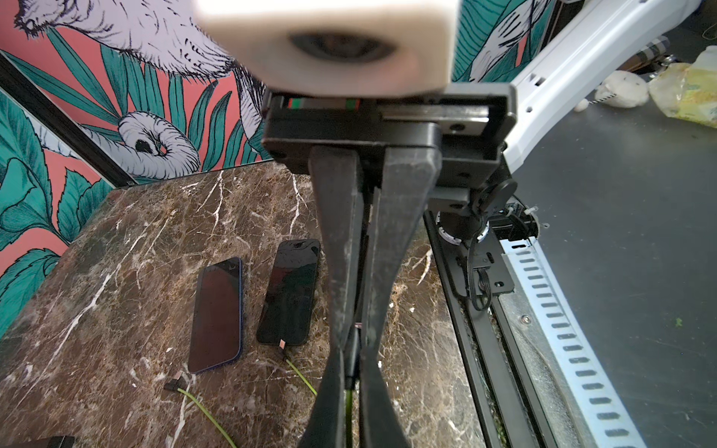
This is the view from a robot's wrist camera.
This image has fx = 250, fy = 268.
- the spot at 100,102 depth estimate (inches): 20.5
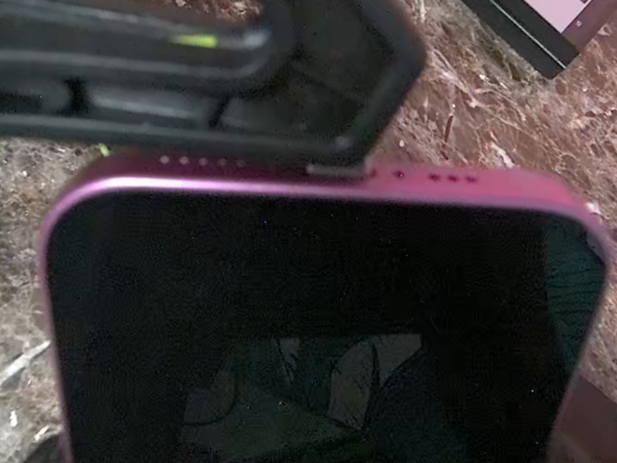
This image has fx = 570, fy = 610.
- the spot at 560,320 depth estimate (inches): 2.9
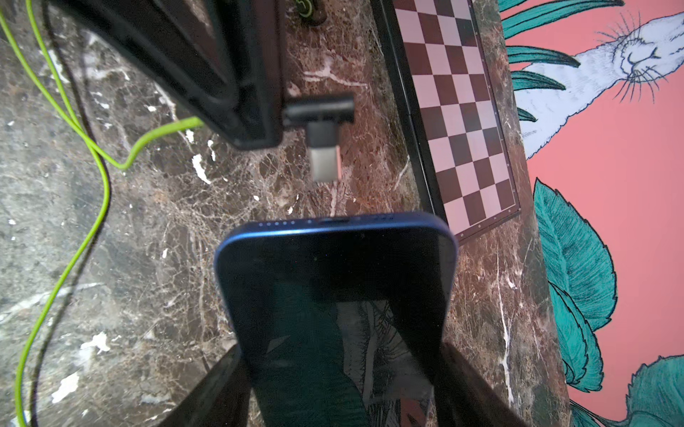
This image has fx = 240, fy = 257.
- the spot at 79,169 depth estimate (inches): 5.8
